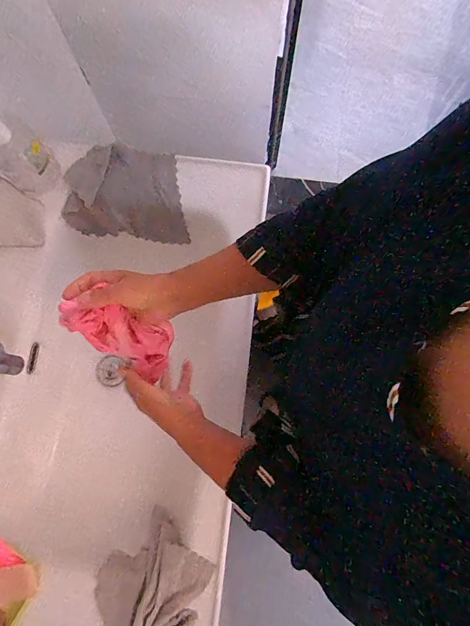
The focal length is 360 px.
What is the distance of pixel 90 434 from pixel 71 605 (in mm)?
249

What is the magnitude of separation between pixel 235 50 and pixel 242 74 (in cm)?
7.8

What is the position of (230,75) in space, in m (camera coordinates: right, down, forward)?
(-0.012, -0.642, 0.971)

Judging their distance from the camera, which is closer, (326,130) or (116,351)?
(116,351)

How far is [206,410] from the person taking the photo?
54.9 cm

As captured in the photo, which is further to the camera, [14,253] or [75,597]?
[14,253]

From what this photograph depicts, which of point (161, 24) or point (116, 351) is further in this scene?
point (161, 24)

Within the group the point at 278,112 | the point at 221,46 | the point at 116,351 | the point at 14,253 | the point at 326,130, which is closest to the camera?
the point at 116,351

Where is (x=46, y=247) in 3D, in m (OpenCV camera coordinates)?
(-0.347, -0.121, 0.662)

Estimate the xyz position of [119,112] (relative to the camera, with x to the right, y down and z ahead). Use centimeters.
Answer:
(-34.6, -59.9, 107.4)

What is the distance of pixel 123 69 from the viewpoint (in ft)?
3.077

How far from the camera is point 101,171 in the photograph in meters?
0.650

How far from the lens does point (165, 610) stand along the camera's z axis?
1.674ft

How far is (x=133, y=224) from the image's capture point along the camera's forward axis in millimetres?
679

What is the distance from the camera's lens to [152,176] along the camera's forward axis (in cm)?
64.6

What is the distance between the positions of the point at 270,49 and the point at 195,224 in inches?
21.90

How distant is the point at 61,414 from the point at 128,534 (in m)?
0.237

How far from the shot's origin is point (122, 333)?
1.482 ft

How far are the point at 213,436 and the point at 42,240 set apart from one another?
0.481 metres

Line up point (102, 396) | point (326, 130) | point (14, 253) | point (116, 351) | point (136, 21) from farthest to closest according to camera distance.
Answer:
point (326, 130) → point (136, 21) → point (102, 396) → point (14, 253) → point (116, 351)

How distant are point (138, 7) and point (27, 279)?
0.612 metres

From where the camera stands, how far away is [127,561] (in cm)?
54.4

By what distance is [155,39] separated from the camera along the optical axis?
854mm
